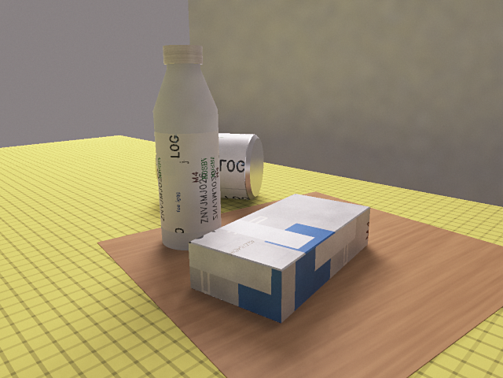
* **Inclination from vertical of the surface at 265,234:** 90°
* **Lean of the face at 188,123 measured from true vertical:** 0°
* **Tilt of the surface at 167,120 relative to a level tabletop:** 90°
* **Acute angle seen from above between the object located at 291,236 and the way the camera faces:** 36°
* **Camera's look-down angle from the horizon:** 15°
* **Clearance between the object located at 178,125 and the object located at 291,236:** 3.5 centimeters
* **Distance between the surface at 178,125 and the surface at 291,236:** 11.8 centimeters
